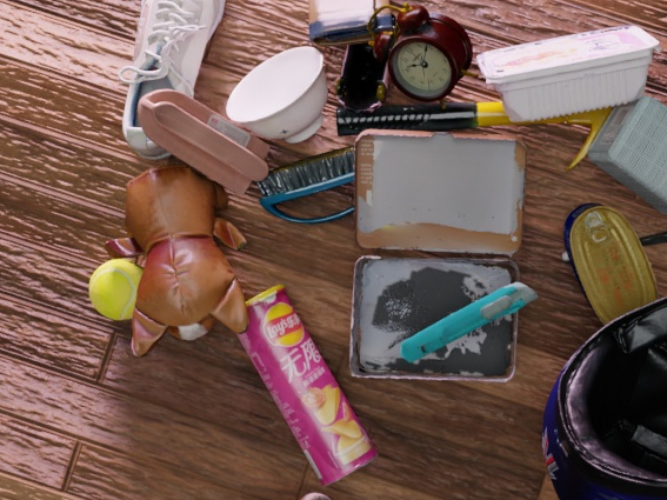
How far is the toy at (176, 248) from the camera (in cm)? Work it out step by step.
Edges: (178, 163), (179, 338)
Physical size across the line of sight: about 18.2 cm
Size in the image = sqrt((179 - 178)^2 + (338 - 163)^2) = 175 px
Focal length: about 1080 px
Depth = focal length * physical size / size in the image = 1080 * 18.2 / 175 = 112.3 cm
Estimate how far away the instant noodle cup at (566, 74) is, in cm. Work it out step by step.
Edges: (484, 79), (659, 48)
Physical size across the line of sight: about 18.1 cm
Size in the image = sqrt((659 - 484)^2 + (79 - 48)^2) = 178 px
Depth = focal length * physical size / size in the image = 1080 * 18.1 / 178 = 109.8 cm
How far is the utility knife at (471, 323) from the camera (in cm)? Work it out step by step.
Edges: (400, 354), (531, 289)
Physical size across the line of sight: about 14.8 cm
Size in the image = sqrt((531 - 400)^2 + (354 - 289)^2) = 146 px
Depth = focal length * physical size / size in the image = 1080 * 14.8 / 146 = 109.5 cm
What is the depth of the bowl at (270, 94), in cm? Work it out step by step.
Edges: (228, 97), (328, 97)
Physical size across the line of sight: about 10.6 cm
Size in the image = 328 - 228 = 100 px
Depth = focal length * physical size / size in the image = 1080 * 10.6 / 100 = 114.5 cm
